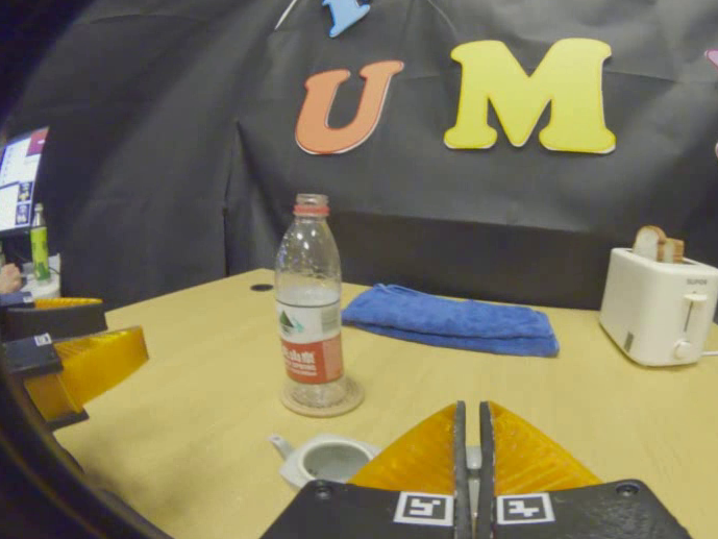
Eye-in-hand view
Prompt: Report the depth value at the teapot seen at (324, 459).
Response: It's about 18.8 cm away.

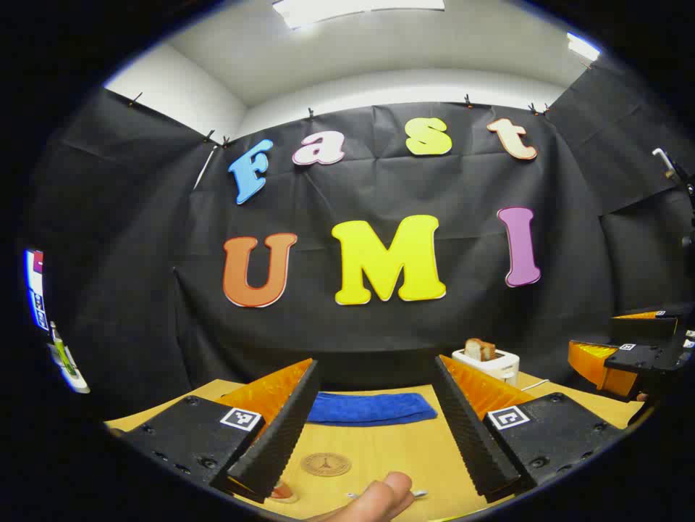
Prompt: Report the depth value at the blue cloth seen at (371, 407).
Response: It's about 47.3 cm away.

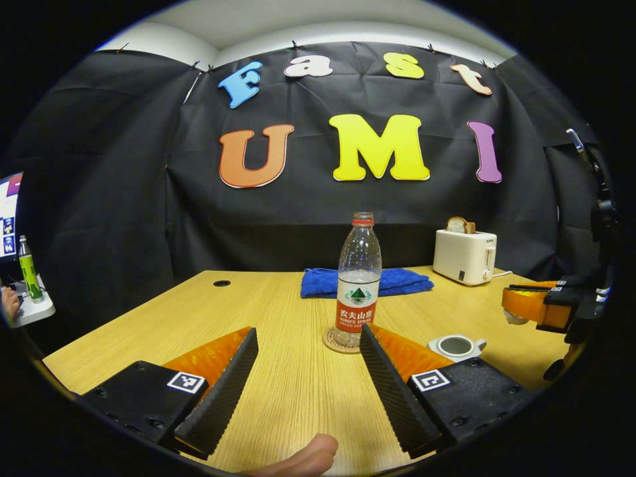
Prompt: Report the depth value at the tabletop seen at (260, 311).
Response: It's about 41.0 cm away.

